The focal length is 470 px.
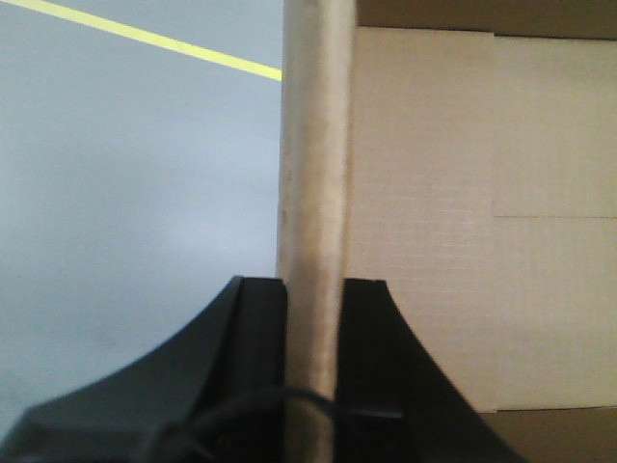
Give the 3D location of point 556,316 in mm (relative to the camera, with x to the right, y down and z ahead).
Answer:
(173, 73, 319)

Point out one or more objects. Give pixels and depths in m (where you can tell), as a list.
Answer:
- box (434, 242): 0.305 m
- smooth grey floor (136, 193)

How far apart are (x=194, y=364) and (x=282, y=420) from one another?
0.065ft

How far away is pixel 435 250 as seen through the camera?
305 millimetres

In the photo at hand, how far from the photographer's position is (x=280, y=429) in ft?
0.272

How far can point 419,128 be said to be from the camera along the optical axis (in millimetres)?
314

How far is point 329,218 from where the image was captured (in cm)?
8.8

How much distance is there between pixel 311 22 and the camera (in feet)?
0.297

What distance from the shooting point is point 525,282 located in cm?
31.7

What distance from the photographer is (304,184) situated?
9.0 centimetres

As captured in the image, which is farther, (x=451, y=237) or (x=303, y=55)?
(x=451, y=237)

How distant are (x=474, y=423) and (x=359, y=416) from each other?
0.016m

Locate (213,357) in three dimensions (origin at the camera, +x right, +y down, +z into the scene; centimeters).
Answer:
(-1.4, 2.4, 7.8)

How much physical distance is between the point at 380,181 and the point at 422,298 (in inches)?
3.14

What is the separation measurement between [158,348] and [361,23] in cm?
29.2

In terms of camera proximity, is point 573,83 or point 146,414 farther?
point 573,83

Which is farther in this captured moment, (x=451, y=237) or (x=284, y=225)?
(x=451, y=237)

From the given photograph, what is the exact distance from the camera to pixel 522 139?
33.0cm
